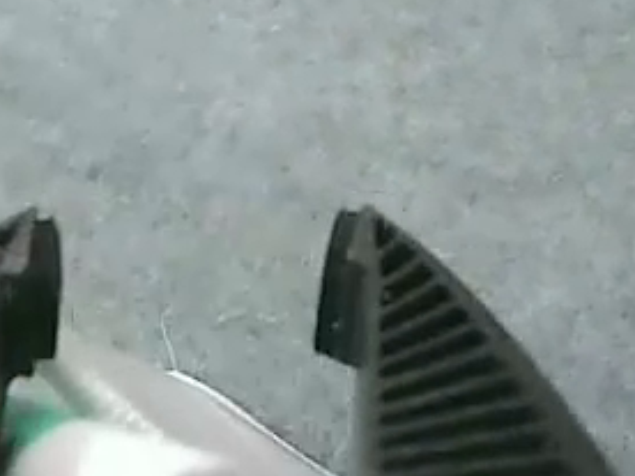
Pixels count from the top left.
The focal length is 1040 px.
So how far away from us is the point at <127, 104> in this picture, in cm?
Depth: 38.7 cm.
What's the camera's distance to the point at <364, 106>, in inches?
Roughly 15.0 in.
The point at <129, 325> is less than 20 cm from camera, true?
no
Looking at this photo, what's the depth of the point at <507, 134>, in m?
0.374 m from the camera.
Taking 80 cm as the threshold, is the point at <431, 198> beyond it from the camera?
no
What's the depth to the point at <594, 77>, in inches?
Looks like 15.1 in.
